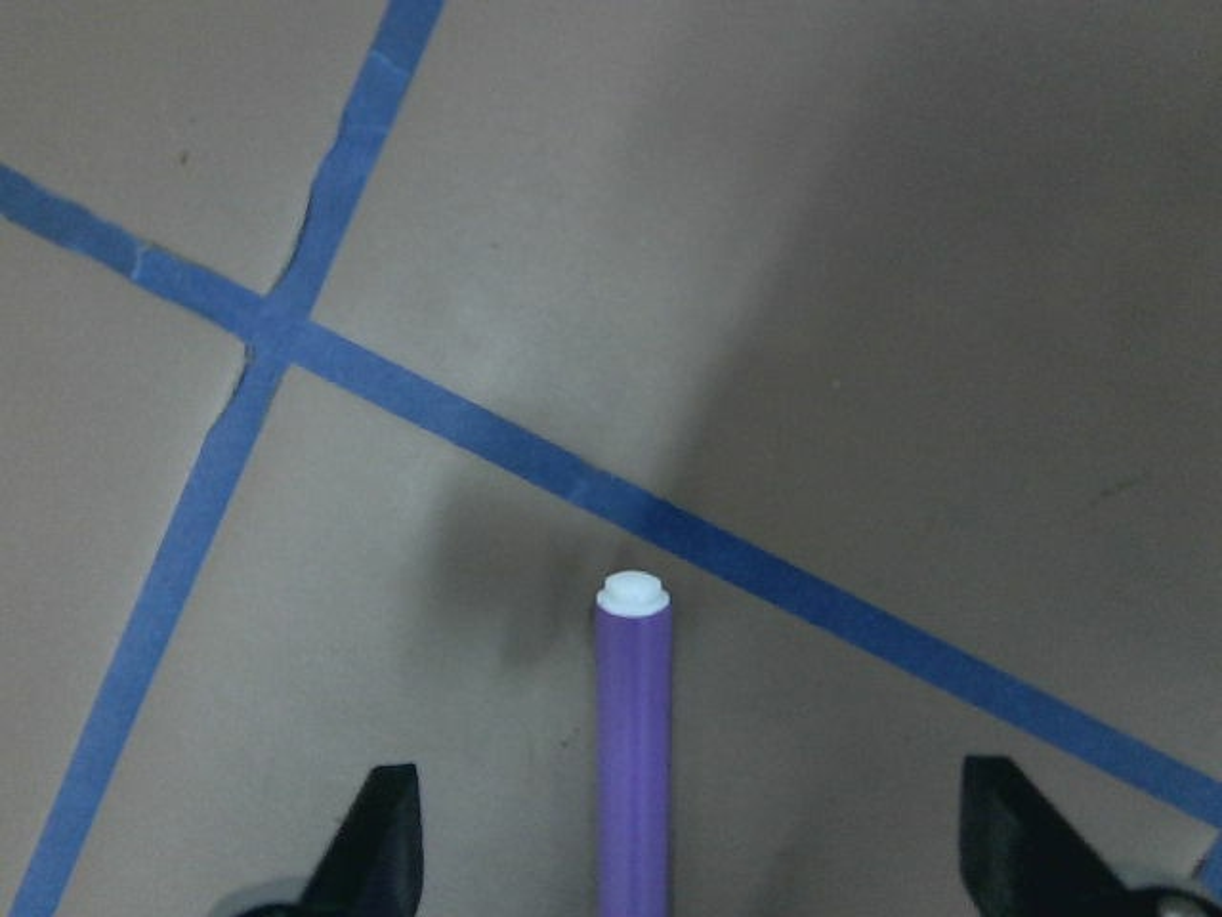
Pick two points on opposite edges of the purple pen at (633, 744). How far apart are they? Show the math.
Real size ~ 1.5 cm
Endpoints: (598, 744), (669, 744)
Size in pixels = 669 - 598 = 71 px
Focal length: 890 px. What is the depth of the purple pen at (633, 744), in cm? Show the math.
Depth = focal length * real size / size in pixels = 890 * 1.5 / 71 = 18.8 cm
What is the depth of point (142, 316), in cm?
18.6
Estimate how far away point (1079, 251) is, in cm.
17.8
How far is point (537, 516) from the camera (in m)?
0.19
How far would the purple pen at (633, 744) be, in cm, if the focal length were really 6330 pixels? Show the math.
Depth = focal length * real size / size in pixels = 6330 * 1.5 / 71 = 133.7 cm
